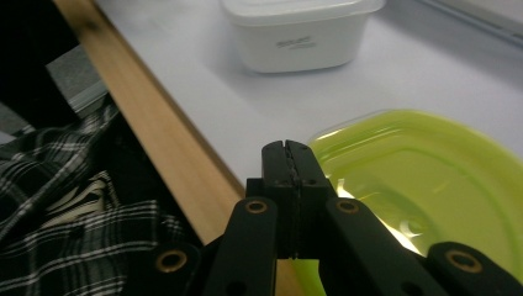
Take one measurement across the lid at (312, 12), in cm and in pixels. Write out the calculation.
True span ≈ 9.7 cm
Edge pixels: (226, 12), (366, 12)
Apparent span = 366 - 226 = 140 px
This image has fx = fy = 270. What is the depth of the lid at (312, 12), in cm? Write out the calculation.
Depth = focal length × true span / apparent span = 270 × 9.7 / 140 = 18.7 cm
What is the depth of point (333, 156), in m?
0.191
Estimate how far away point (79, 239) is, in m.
0.221
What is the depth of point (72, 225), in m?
0.233
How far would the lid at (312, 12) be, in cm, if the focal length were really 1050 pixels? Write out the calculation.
Depth = focal length × true span / apparent span = 1050 × 9.7 / 140 = 72.8 cm
